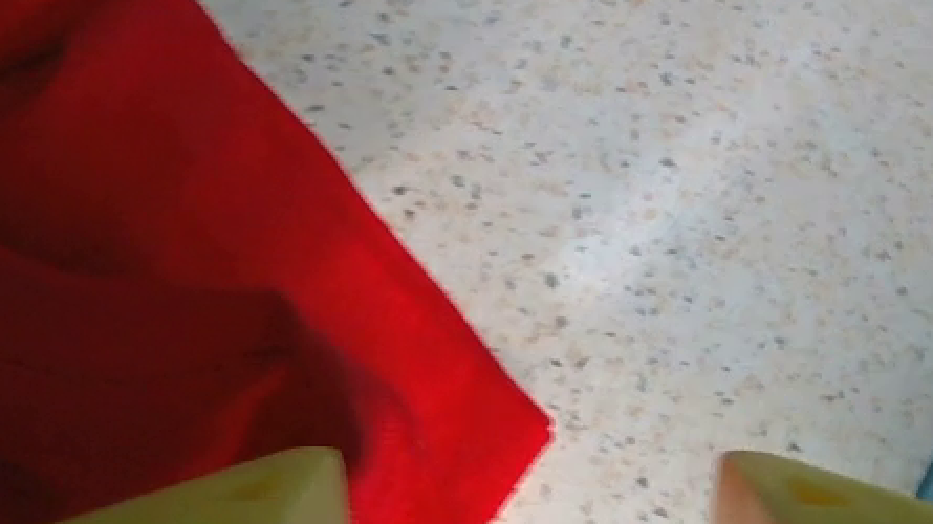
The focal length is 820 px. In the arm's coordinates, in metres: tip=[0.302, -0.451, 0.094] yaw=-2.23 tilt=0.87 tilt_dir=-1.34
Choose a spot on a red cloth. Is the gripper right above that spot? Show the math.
Red cloth: pixel (53, 216)
Spot straight below the gripper: (326, 436)
Error right in the image ≈ -0.044 m
Error up in the image ≈ 0.036 m
Image right, in the arm's axes = (cos(yaw), sin(yaw)) = (cos(-2.23), sin(-2.23)) = (-0.612, -0.790)
Image up, in the arm's axes = (-sin(yaw), cos(yaw)) = (0.790, -0.612)
Move = error right × image right + error up × image up = -0.044 × (-0.612, -0.790) + 0.036 × (0.790, -0.612) = (0.055, 0.013) m
New position = tip + move = (0.302, -0.451) + (0.055, 0.013) = (0.357, -0.438) m
Length of the move = √(0.055² + 0.013²) = 0.057 m
Lined up (within 0.02 m)? 0.057 ≥ 0.02, so no
